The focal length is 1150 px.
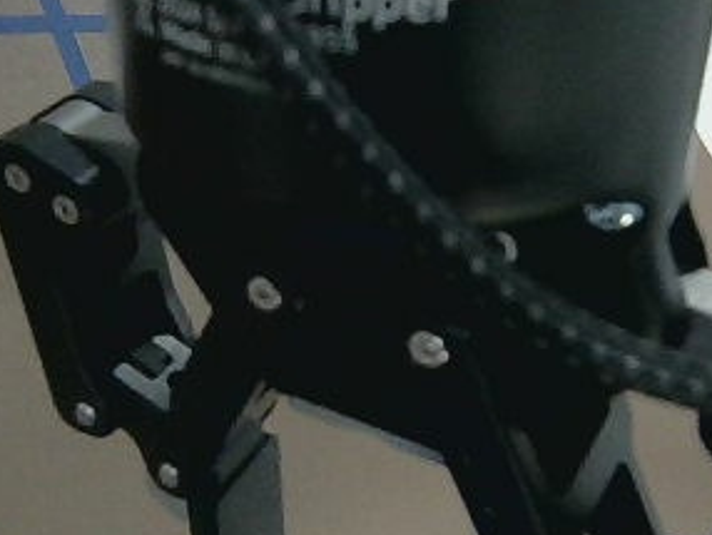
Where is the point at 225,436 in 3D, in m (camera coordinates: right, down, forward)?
(-0.022, 0.029, 0.196)

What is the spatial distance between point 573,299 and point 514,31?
38 millimetres

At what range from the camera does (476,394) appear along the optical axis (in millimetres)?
159

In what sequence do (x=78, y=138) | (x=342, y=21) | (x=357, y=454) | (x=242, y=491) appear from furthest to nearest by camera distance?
(x=357, y=454), (x=242, y=491), (x=78, y=138), (x=342, y=21)

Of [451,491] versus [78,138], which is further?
[451,491]

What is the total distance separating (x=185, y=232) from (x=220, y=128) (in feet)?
0.07

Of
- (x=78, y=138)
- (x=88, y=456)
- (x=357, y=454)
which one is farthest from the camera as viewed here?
(x=357, y=454)

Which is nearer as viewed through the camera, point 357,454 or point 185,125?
point 185,125

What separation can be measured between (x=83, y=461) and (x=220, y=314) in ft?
0.92

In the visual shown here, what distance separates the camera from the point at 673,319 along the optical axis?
0.15 metres

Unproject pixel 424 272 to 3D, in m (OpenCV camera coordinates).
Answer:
(0.008, 0.001, 0.143)

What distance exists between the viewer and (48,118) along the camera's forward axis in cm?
18.9

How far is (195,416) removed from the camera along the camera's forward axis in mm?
195

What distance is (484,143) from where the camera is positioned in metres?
0.13

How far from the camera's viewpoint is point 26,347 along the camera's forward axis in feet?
1.46

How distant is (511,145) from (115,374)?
0.331 feet

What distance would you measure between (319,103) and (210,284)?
0.05 m

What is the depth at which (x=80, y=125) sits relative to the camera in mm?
188

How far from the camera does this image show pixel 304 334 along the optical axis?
0.537 ft

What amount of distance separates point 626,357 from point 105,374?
0.10 m

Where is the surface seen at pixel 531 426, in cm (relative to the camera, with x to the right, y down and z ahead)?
(2.5, 2.2, 16.3)

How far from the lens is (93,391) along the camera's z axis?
0.21m

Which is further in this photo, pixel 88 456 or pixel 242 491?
pixel 88 456
